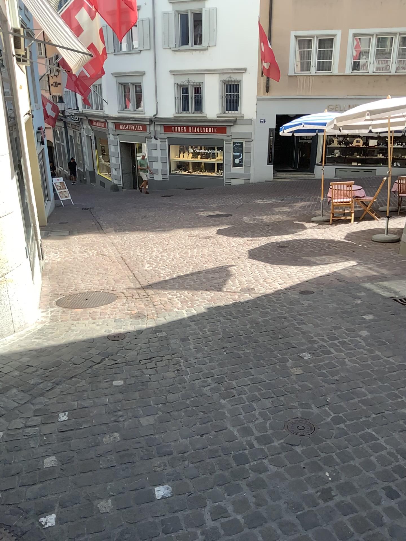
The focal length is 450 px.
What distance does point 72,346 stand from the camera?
155 inches

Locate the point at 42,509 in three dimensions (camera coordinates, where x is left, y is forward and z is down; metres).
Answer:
(0.78, 2.17, 1.16)

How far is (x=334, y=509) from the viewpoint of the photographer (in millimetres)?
2055

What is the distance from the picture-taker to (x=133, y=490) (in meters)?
2.26

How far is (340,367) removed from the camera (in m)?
3.36

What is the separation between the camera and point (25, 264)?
14.3ft

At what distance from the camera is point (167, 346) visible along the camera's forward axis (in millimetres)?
3914

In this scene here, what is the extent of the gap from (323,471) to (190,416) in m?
0.90

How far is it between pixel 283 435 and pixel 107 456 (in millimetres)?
1004

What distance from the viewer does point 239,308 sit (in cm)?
473

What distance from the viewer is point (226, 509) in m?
2.10

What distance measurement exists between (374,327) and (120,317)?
2.46 m

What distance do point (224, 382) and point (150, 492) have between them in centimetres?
113

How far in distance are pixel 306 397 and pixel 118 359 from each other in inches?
61.1

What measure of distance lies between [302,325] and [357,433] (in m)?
1.70

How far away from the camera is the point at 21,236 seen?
168 inches

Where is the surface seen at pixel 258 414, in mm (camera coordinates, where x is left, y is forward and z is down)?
(-340, 2832, 914)

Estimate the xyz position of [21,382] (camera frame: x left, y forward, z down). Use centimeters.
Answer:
(135, 332, 84)

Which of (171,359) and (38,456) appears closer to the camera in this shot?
(38,456)
